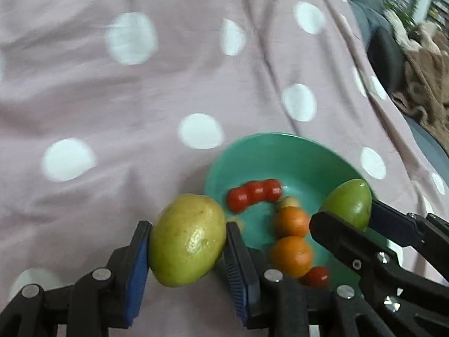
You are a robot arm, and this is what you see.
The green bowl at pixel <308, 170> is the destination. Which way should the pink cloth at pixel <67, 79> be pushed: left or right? right
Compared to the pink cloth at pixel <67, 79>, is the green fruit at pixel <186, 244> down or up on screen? down
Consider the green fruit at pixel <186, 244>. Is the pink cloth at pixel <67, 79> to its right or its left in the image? left
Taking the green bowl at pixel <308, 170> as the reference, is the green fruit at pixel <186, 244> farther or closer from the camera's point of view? closer
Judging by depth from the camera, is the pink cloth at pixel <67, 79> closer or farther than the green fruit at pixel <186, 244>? farther
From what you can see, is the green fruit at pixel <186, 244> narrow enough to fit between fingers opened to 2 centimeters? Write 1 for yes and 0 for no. 0
